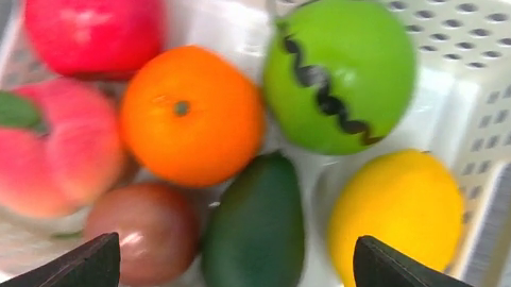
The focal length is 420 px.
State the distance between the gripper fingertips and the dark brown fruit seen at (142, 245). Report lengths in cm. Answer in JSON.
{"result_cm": 8.3}
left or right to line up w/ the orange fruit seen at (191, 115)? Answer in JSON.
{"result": "left"}
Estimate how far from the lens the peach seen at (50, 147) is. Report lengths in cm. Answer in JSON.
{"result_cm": 21.1}
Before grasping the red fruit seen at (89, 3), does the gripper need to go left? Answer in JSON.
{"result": true}
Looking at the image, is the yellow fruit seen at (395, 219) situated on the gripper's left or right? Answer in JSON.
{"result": "right"}
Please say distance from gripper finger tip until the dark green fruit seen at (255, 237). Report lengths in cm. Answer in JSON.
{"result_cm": 6.6}
